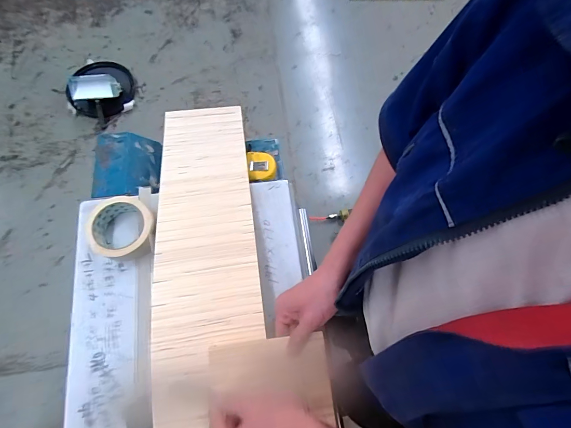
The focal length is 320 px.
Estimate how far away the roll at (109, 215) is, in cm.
52.5
